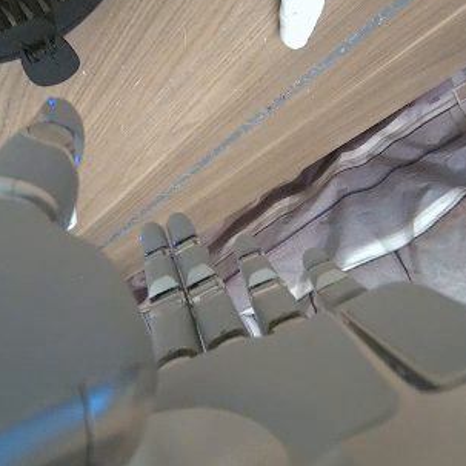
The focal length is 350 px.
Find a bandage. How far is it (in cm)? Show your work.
Pixel: (300, 8)
Edges: (279, 13), (320, 13)
Size in the image = 320 - 279 = 41 px
Physical size ≈ 3.5 cm
Depth = focal length · physical size / size in the image = 350 · 3.5 / 41 = 29.9 cm
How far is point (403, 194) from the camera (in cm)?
60.9
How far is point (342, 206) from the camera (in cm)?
66.1
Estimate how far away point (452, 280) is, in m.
0.56
